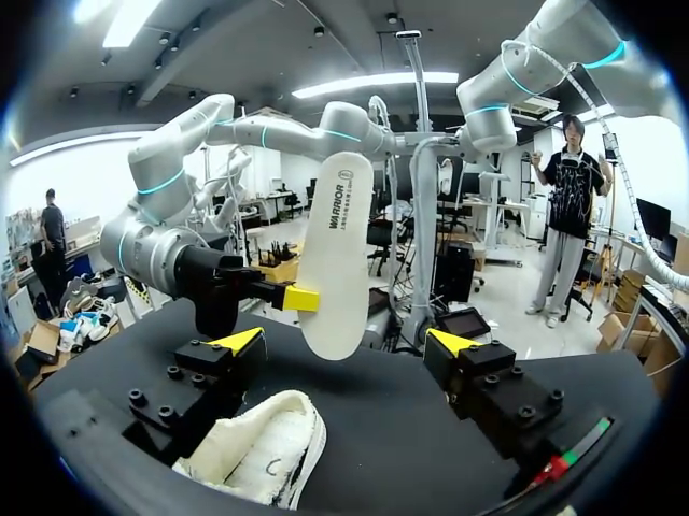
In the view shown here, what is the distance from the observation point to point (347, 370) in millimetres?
312

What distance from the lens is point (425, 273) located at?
1051mm

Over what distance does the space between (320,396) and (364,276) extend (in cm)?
17.7

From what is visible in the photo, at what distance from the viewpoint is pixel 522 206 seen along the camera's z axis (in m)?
3.284

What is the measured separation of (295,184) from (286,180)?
0.324 metres

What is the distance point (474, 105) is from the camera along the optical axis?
39.5cm

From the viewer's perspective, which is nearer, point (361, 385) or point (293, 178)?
point (361, 385)

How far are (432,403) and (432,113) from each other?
5.730m

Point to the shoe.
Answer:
(259, 453)

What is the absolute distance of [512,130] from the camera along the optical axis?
37.0cm

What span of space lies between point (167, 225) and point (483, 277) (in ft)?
9.377

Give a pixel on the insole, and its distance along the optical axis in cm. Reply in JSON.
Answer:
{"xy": [336, 270], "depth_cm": 25.4}

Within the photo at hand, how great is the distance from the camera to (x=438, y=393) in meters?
0.249

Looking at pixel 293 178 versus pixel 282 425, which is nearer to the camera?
pixel 282 425

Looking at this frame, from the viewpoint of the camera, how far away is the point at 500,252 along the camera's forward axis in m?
3.142

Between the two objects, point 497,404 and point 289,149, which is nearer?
point 497,404

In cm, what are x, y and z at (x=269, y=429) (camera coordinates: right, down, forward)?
(-9.0, 20.7, 19.4)

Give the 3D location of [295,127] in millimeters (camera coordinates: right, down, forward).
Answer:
(-140, -344, 546)

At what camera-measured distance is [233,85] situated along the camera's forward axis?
3.221 meters
